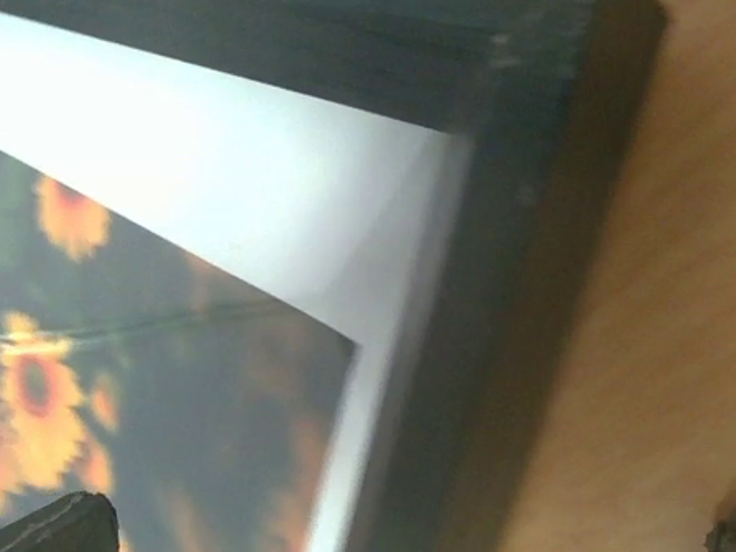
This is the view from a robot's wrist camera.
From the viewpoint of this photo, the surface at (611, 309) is four inches away.
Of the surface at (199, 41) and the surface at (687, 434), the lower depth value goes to the surface at (687, 434).
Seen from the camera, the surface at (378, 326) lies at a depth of five inches.
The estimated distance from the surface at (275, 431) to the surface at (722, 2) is five inches.
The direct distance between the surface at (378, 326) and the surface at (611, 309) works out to two inches.
